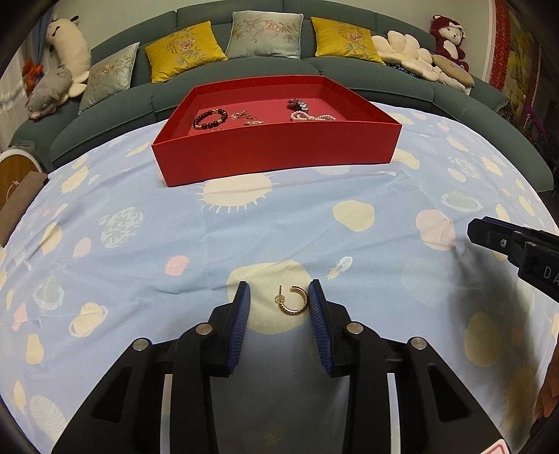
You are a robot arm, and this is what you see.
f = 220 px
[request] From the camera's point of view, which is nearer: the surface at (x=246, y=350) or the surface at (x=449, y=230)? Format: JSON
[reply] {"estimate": "surface at (x=246, y=350)"}
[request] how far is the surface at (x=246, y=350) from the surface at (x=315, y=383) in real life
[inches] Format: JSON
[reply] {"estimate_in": 1.6}
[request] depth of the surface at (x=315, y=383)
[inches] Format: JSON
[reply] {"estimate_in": 3.6}
